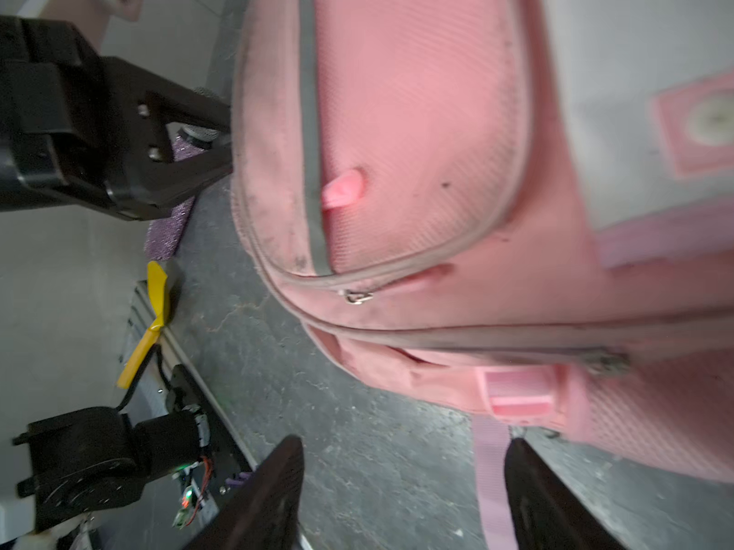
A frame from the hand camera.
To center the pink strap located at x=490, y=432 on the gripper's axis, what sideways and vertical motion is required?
0.051 metres to the right and 0.088 metres down
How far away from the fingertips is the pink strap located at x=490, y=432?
0.127 metres
